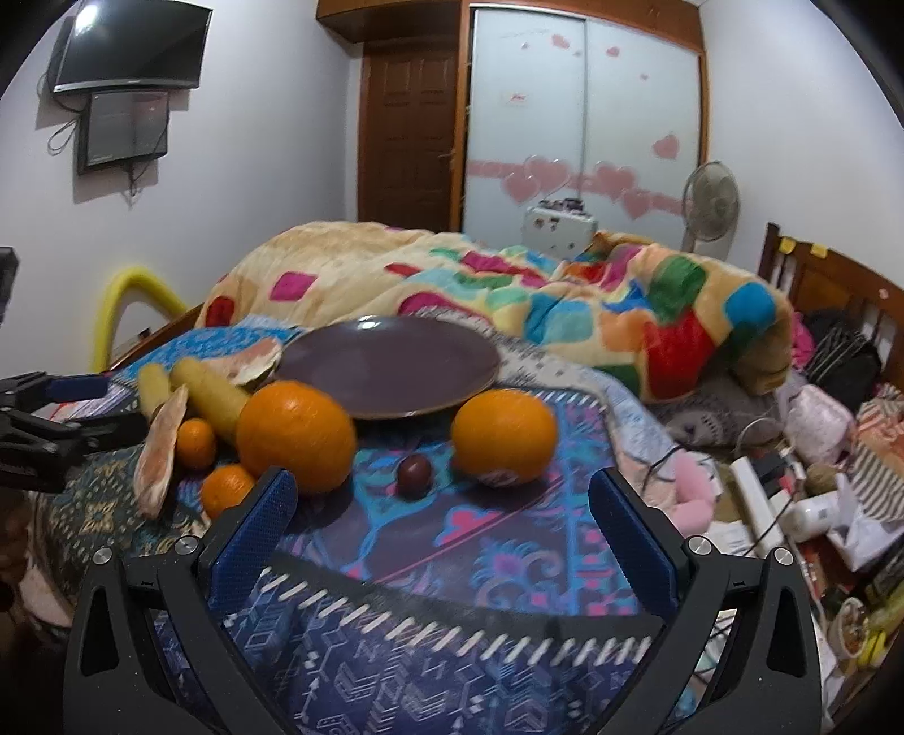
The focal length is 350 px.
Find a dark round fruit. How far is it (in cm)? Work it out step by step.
Pixel: (416, 470)
Endpoints: (396, 476), (432, 476)
Apparent size = 432 - 396 = 36 px
True size ~ 2.0 cm
Depth = focal length * true size / apparent size = 350 * 2.0 / 36 = 19.4 cm
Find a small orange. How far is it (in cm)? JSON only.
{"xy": [227, 485], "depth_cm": 13.8}
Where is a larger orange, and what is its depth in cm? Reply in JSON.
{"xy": [293, 427], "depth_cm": 14.7}
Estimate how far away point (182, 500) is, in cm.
15.7
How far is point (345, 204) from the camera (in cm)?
257.0
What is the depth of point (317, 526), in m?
0.160
